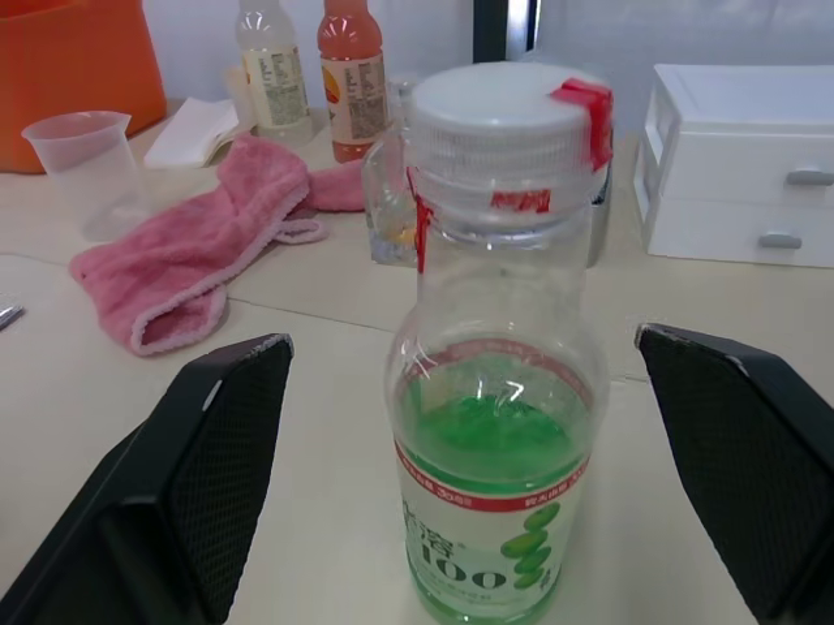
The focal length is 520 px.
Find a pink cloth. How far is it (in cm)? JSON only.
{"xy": [154, 287], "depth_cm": 35.8}
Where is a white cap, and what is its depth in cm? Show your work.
Pixel: (490, 130)
Edges: (408, 135), (589, 138)
Size in pixels = sqrt((589 - 408)^2 + (138 - 135)^2) = 181 px
Physical size: about 2.9 cm
Depth = focal length * physical size / size in pixels = 520 * 2.9 / 181 = 8.3 cm
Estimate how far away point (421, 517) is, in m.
0.156
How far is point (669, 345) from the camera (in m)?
0.093
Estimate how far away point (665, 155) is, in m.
0.354
